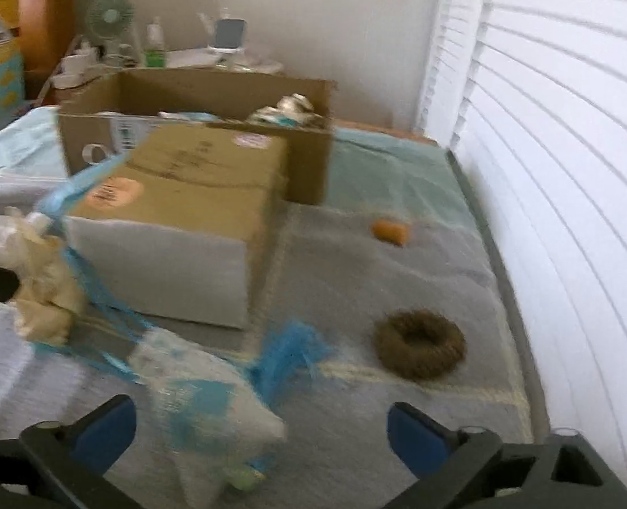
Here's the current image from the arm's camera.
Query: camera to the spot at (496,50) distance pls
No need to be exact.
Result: 15 in
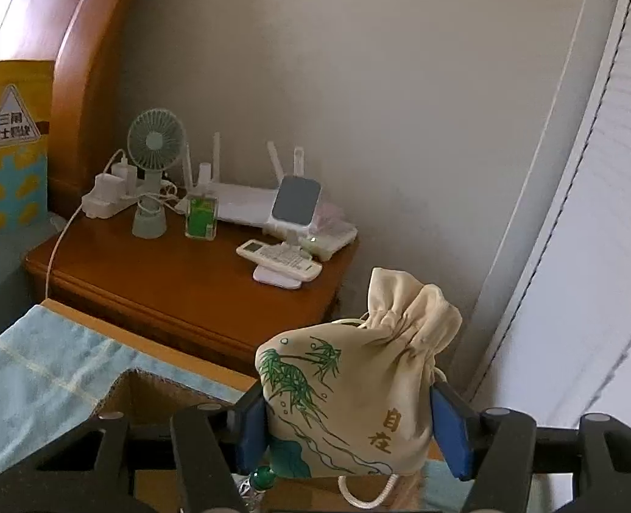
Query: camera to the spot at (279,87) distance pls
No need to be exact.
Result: 33 in
